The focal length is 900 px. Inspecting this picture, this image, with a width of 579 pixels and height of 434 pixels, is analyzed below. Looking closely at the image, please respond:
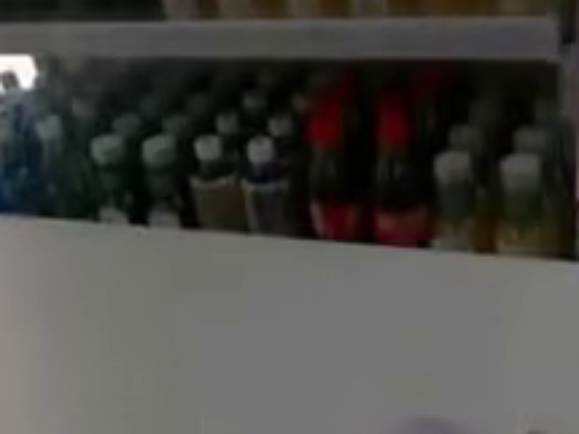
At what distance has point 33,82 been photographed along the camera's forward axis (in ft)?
4.396

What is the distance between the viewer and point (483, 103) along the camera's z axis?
0.998 m

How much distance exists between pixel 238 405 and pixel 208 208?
757mm

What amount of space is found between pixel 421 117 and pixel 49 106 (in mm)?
509

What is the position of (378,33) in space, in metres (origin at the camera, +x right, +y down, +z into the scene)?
(0.085, -0.171, 0.851)

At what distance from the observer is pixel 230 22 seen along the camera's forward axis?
923mm

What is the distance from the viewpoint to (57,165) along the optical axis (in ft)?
3.736

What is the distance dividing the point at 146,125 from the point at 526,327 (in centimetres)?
90.5

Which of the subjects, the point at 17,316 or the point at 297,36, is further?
the point at 297,36

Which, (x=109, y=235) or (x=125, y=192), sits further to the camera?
(x=125, y=192)

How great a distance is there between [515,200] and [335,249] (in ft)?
1.831

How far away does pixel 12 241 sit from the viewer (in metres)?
0.415

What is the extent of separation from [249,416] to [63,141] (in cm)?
89.9

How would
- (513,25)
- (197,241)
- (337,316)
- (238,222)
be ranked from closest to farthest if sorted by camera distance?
(337,316) → (197,241) → (513,25) → (238,222)

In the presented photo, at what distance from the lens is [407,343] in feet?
0.991

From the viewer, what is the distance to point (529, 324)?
0.299 metres

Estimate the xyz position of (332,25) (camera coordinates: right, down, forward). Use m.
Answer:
(0.043, -0.182, 0.870)

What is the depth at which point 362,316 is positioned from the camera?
12.56 inches

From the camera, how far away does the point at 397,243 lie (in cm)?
93.5

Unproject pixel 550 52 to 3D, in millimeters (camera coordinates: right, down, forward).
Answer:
(233, -145, 792)

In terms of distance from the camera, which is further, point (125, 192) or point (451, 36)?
point (125, 192)

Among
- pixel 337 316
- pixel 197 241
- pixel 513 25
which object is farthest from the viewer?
pixel 513 25

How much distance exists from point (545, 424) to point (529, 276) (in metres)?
0.077
